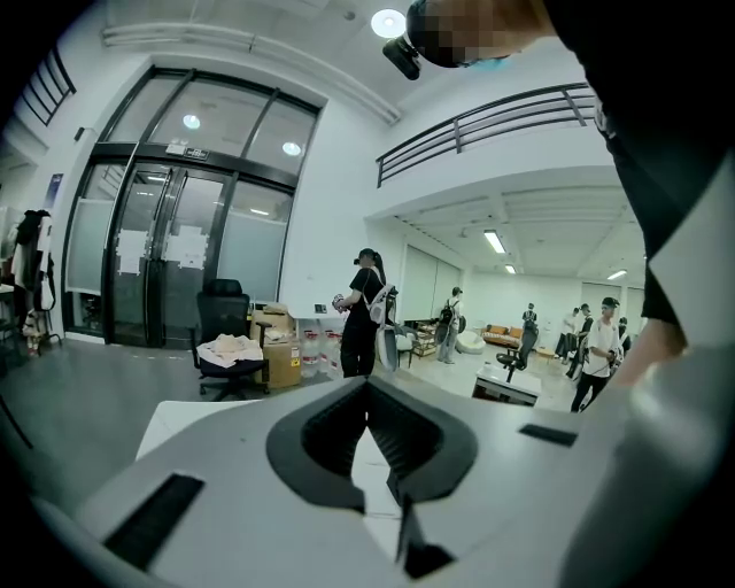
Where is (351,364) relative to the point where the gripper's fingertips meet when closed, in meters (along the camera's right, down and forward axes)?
(-0.166, 0.671, 1.575)

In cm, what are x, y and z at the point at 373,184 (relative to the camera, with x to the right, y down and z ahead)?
(11.7, -206.5, 295.8)

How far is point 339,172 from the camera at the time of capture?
2.542 metres

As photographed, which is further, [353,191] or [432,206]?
[353,191]

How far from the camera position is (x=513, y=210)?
2.048 meters

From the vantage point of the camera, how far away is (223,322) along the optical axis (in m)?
1.408

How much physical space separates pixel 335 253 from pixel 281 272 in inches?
34.66

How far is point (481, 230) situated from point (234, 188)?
4349 mm

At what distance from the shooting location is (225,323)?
1422 millimetres

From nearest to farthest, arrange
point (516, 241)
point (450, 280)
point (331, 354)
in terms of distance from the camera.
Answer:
point (331, 354) < point (516, 241) < point (450, 280)

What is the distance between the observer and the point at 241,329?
1.526m

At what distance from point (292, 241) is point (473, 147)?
2.726 meters

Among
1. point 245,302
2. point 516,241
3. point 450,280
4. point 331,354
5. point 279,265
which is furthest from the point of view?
point 450,280

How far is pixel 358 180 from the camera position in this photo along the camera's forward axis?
108.90 inches

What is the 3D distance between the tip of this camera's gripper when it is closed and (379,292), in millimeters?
1571

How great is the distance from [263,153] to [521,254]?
596.3 cm

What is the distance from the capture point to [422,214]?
9.679 feet

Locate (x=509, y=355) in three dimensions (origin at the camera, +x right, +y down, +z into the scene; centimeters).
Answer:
(281.5, 123.4, 278.0)

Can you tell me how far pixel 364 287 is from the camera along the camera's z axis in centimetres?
163.1

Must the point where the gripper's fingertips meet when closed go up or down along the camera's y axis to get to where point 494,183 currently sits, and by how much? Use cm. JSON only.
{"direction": "up", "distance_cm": 122.0}

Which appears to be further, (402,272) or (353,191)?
(402,272)

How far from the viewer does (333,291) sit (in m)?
2.738

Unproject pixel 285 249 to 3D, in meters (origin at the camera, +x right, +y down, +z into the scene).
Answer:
(-1.201, -0.641, 2.359)

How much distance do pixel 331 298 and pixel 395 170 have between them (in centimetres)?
247.5

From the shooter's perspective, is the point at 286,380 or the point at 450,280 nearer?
the point at 286,380

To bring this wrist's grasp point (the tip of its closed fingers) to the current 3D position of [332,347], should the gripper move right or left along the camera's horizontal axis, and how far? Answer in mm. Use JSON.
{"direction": "left", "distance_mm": 455}

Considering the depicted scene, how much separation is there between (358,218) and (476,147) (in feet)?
6.712
